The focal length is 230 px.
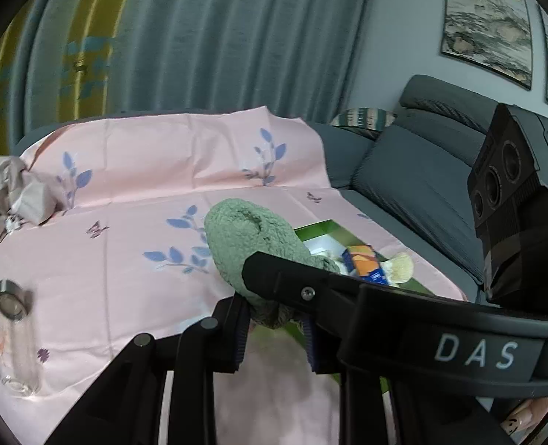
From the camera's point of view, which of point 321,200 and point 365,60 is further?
point 365,60

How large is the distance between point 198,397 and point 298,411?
232 mm

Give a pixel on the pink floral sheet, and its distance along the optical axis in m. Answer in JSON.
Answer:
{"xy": [133, 264], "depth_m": 0.335}

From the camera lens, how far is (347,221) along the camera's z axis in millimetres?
637

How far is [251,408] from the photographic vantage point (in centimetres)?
19.1

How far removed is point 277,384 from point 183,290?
0.644 ft

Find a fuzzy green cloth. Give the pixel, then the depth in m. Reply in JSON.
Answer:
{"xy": [251, 241], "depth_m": 0.108}

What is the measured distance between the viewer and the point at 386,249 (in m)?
0.553

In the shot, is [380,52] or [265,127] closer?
[265,127]

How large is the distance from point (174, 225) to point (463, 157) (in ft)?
3.406

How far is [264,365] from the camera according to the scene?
243mm

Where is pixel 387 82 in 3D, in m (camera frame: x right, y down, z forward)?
(0.705, -0.885, 1.081)

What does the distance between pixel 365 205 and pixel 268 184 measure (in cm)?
37.5

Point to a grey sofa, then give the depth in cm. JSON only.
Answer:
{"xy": [420, 175], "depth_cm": 71.4}

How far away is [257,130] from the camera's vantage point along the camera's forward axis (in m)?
0.663

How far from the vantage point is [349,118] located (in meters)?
1.037

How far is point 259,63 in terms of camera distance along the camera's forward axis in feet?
3.151

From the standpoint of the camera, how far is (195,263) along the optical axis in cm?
37.4

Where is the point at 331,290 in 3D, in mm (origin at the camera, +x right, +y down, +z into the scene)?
(18, 21, 67)

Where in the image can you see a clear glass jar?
(15,344)

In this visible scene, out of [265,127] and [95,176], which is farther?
[265,127]
